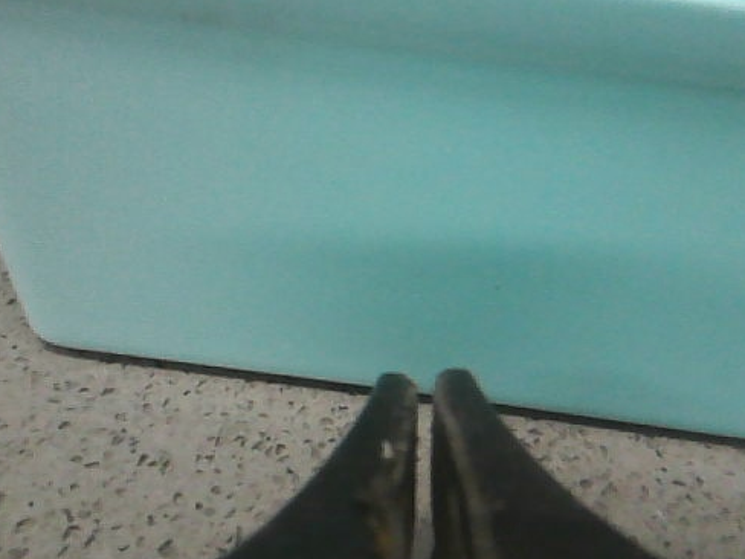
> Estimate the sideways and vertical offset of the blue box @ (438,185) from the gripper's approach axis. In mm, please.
4 mm right, 34 mm up
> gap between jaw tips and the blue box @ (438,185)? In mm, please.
50 mm
